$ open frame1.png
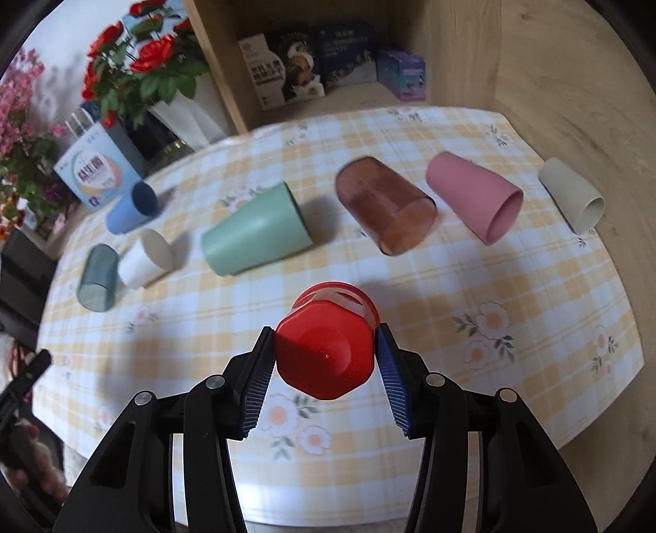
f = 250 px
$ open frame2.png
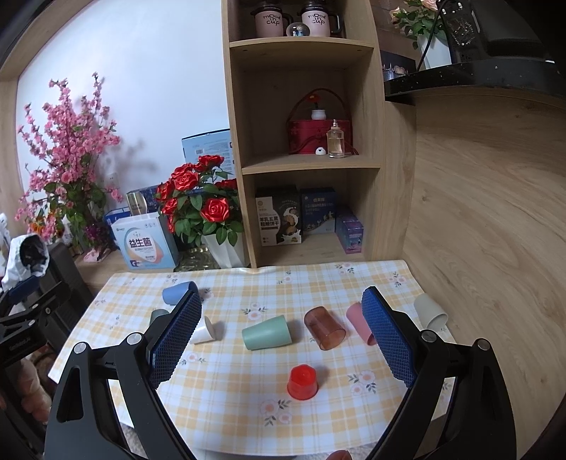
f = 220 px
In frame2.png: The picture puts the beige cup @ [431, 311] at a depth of 43.2 centimeters.
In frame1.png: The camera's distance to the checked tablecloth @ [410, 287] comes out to 23.4 centimeters.
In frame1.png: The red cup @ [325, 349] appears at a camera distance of 10.8 centimeters.
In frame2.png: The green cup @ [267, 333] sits 45.9 centimeters from the camera.
